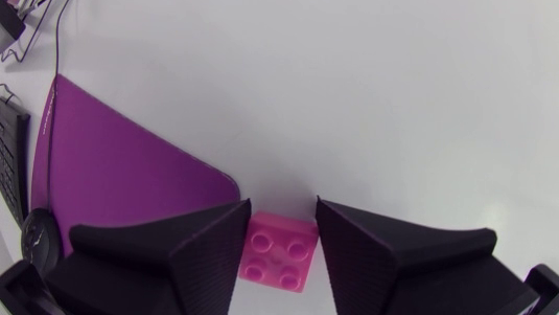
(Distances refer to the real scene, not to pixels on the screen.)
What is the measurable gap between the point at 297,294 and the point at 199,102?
0.123 metres

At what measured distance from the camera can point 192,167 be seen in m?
0.126

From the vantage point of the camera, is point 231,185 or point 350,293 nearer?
point 350,293

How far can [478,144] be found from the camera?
0.336 feet

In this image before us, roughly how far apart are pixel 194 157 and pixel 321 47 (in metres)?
0.093

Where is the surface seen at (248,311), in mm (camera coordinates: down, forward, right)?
(94, 122, -19)

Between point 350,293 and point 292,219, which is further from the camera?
point 292,219

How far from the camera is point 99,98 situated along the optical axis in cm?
14.3

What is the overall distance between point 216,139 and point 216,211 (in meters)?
0.055

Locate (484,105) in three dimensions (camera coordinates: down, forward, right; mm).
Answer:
(-29, 102, 125)

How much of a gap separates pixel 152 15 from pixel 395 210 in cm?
20.9

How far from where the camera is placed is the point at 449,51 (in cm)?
10.5

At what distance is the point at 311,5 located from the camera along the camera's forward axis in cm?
11.9

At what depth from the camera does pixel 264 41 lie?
4.83 inches

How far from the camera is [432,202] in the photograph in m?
0.107

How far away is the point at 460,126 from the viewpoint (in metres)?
0.105

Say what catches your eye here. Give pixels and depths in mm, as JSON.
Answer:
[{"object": "purple mat", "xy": [115, 181], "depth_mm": 136}]

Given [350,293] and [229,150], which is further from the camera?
[229,150]
